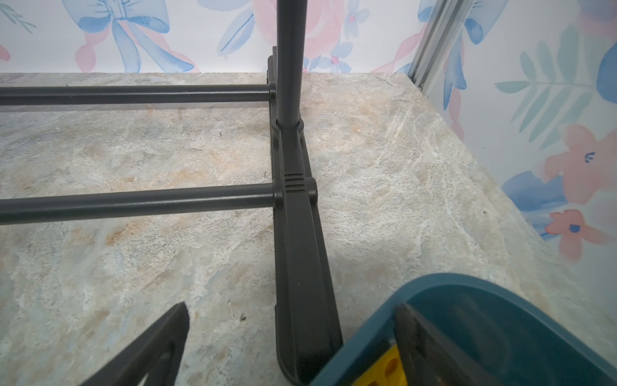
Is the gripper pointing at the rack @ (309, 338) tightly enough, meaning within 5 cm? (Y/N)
Y.
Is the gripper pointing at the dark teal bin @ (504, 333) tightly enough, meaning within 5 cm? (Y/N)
N.
